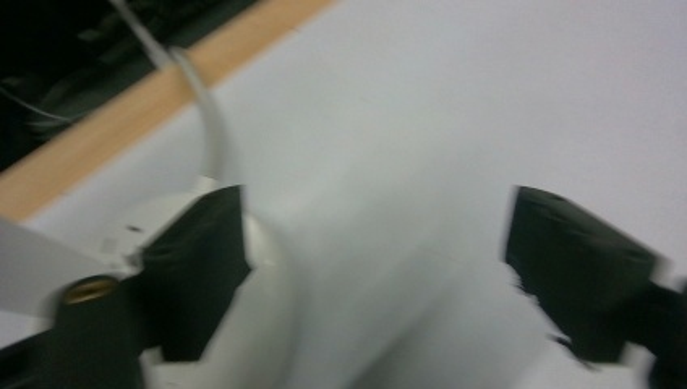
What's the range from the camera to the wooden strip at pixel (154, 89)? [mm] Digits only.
302
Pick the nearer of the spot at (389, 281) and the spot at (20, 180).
spot at (389, 281)
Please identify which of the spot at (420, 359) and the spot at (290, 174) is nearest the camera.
spot at (420, 359)
